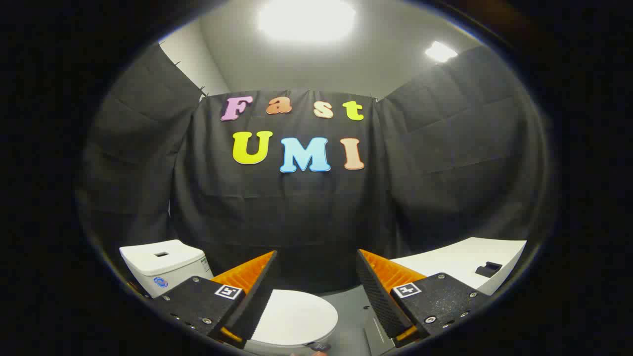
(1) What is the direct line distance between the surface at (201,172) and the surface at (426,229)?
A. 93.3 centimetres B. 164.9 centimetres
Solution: B. 164.9 centimetres
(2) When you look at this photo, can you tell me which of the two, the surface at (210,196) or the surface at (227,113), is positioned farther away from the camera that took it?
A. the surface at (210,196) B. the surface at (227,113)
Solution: B. the surface at (227,113)
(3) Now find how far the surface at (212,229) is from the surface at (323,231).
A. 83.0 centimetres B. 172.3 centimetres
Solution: A. 83.0 centimetres
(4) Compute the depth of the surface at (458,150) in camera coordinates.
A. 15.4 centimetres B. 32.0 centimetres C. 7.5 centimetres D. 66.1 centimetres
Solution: D. 66.1 centimetres
